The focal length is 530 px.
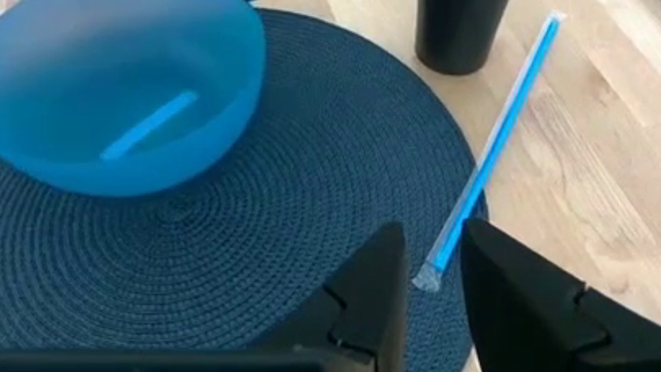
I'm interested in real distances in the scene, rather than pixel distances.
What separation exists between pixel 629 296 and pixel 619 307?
0.27 metres

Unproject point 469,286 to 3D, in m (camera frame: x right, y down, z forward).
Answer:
(0.026, 0.018, 0.096)

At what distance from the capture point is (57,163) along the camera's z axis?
0.27 meters

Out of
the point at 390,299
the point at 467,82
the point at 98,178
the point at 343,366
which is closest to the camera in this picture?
the point at 343,366

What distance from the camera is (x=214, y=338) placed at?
0.945 feet

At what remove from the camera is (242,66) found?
1.134ft

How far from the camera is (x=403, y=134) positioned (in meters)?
0.36

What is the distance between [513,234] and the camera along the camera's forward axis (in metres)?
0.32

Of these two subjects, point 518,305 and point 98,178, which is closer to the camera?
point 518,305

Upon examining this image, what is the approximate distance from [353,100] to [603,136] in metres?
0.18

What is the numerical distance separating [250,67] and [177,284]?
0.444ft

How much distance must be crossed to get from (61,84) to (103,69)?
0.098 ft

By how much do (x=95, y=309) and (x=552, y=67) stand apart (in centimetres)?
35.4

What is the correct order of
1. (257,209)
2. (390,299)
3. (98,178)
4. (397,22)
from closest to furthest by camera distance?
(390,299)
(98,178)
(257,209)
(397,22)

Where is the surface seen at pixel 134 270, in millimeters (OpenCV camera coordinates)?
(-109, 47, 312)

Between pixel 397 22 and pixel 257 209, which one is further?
pixel 397 22

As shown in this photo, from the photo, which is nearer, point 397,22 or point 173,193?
point 173,193

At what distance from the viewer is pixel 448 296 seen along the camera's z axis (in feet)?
0.96

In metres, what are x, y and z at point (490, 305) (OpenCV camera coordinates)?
(0.026, 0.019, 0.085)

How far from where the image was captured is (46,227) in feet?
1.08

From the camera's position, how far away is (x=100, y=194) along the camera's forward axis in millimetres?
340

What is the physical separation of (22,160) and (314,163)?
0.16 meters

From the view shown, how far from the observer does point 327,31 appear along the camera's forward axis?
42.0 cm
